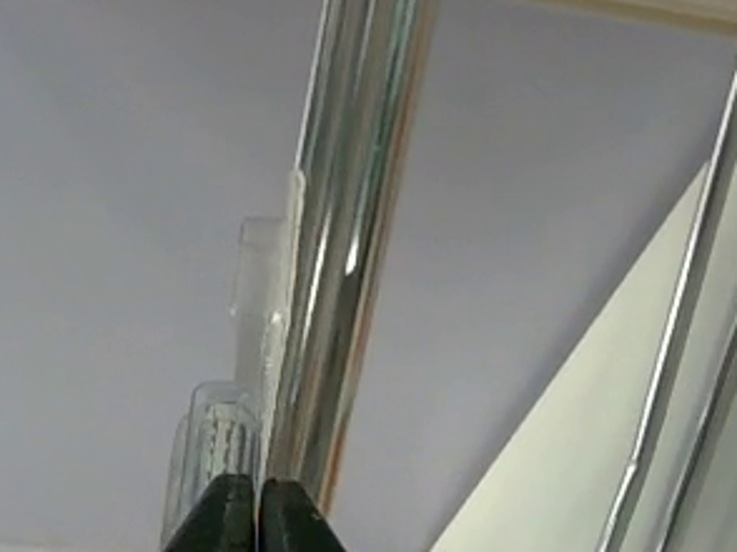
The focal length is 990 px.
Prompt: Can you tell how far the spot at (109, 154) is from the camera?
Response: 499mm

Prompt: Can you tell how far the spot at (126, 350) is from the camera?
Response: 618mm

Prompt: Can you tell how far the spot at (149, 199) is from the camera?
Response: 523mm

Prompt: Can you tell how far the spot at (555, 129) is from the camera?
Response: 476mm

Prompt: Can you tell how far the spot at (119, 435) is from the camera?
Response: 692mm

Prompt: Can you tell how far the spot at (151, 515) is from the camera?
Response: 784mm

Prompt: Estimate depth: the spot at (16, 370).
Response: 631mm

